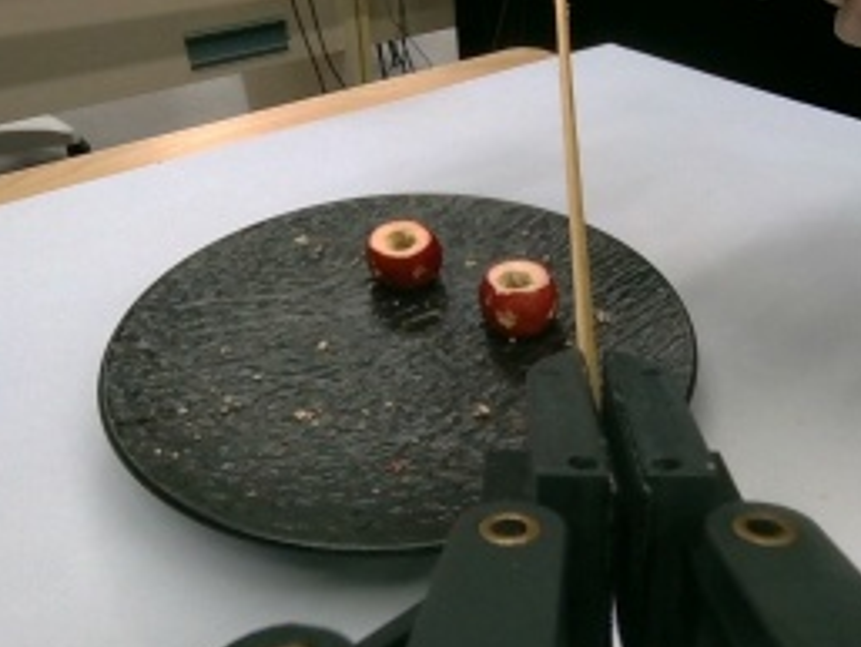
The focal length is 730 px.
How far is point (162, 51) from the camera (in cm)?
130.6
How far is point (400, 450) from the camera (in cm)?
23.2
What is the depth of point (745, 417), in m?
0.27
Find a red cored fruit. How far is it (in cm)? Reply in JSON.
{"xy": [517, 286], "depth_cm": 28.9}
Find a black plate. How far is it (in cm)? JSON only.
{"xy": [313, 397], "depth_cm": 25.1}
